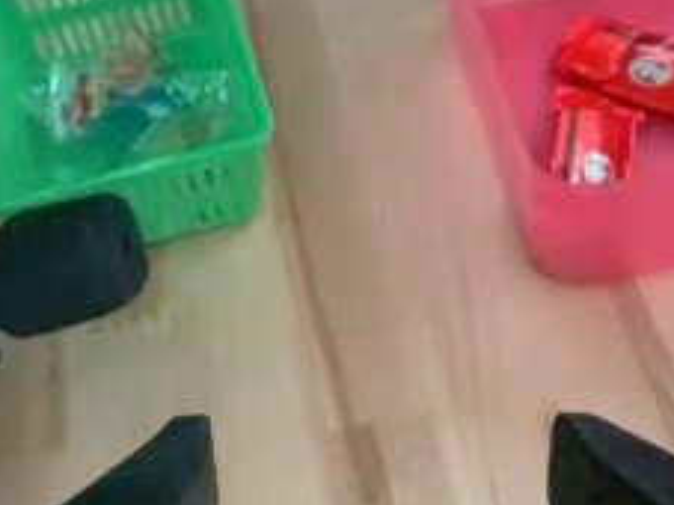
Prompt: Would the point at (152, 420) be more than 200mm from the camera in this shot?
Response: yes

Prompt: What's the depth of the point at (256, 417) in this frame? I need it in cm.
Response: about 34.6cm

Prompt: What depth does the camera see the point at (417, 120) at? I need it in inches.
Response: about 16.8in

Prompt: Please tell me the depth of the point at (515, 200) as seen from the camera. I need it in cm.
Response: about 37.2cm

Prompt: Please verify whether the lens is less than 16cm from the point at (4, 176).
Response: no

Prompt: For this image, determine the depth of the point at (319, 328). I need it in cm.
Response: about 36.7cm

